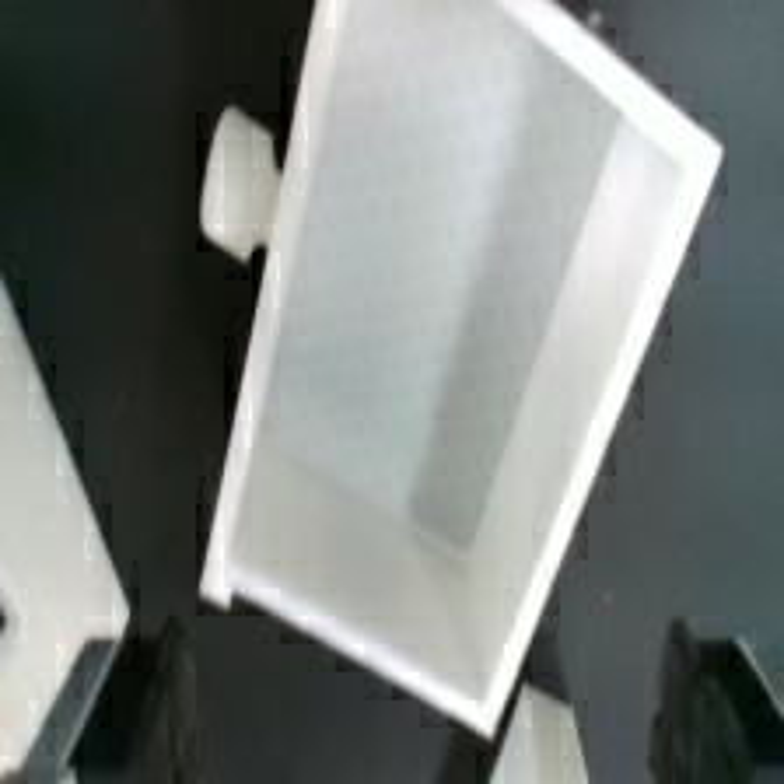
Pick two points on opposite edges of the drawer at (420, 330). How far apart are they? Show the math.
True size: about 8.8 cm
Edge pixels: (266, 269), (621, 410)
Size in the image = sqrt((621 - 266)^2 + (410 - 269)^2) = 382 px
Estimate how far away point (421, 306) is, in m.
0.172
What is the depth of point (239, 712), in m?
0.213
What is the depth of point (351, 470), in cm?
18.7
